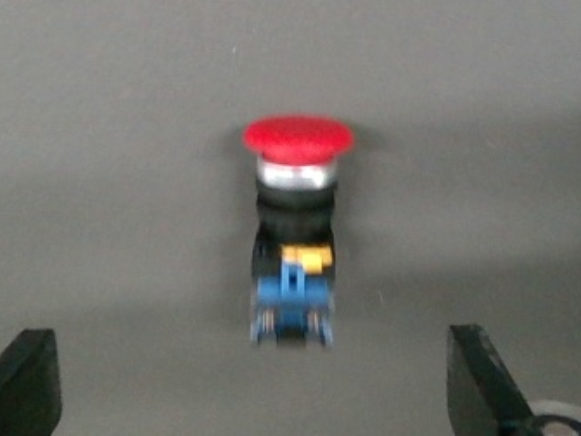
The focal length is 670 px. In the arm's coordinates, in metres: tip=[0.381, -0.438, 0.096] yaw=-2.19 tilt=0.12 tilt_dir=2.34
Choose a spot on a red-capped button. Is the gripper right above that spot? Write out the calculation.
Red-capped button: pixel (286, 141)
Where the gripper would land: (271, 259)
Error right in the picture ≈ 0.006 m
Error up in the picture ≈ 0.041 m
Picture right, in the arm's axes = (cos(yaw), sin(yaw)) = (cos(-2.19), sin(-2.19)) = (-0.580, -0.814)
Picture up, in the arm's axes = (-sin(yaw), cos(yaw)) = (0.814, -0.580)
Move = error right × picture right + error up × picture up = 0.006 × (-0.580, -0.814) + 0.041 × (0.814, -0.580) = (0.030, -0.029) m
Target = tip + move = (0.381, -0.438) + (0.030, -0.029) = (0.411, -0.467) m
Length of the move = √(0.030² + (-0.029)²) = 0.042 m
Lined up (within 0.02 m)? 0.042 ≥ 0.02, so no
